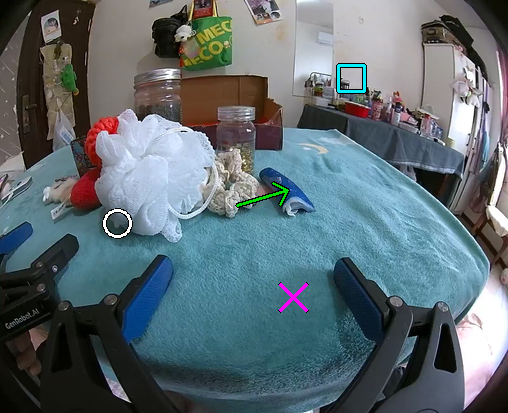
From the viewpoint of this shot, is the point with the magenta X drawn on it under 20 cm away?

Yes.

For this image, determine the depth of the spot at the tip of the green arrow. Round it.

It's about 16 cm away.

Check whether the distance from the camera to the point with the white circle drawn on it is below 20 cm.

Yes.

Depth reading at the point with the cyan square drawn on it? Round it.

Close to 115 cm.

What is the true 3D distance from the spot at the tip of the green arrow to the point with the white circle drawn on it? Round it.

Roughly 14 cm.

